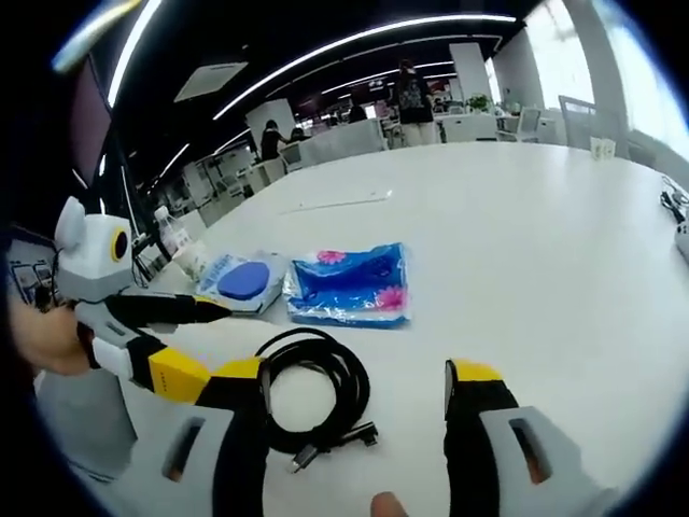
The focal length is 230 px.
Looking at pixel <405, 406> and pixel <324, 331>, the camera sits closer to pixel <405, 406>.
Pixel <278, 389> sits 16.8 cm from the camera.
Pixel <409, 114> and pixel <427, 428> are 274.0 cm apart.
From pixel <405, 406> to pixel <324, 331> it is 10.8 cm.
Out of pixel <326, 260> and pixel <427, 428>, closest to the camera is pixel <427, 428>.
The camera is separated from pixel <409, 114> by 211.9 cm.
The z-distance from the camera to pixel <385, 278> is 22.7 cm.
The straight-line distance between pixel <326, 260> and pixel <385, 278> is 9.7 cm.
